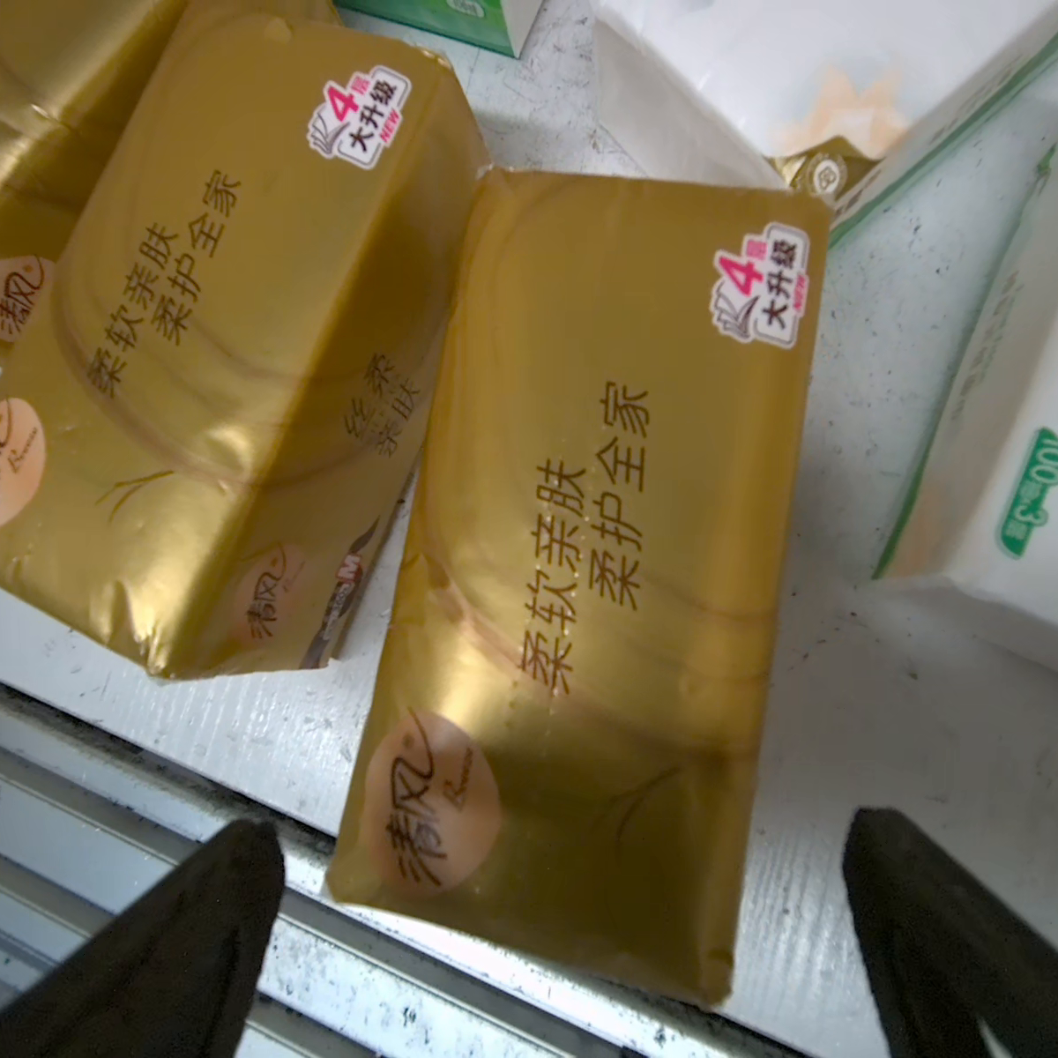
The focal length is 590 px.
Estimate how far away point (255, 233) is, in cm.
14.9
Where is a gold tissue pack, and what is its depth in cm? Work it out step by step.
Location: (551, 795)
Endpoints: (405, 552), (778, 601)
Size in the image = √((778 - 405)² + (601 - 552)²) = 376 px
Physical size ≈ 7.6 cm
Depth = focal length × physical size / size in the image = 590 × 7.6 / 376 = 11.9 cm
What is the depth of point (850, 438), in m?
0.192
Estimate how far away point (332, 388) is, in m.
0.152
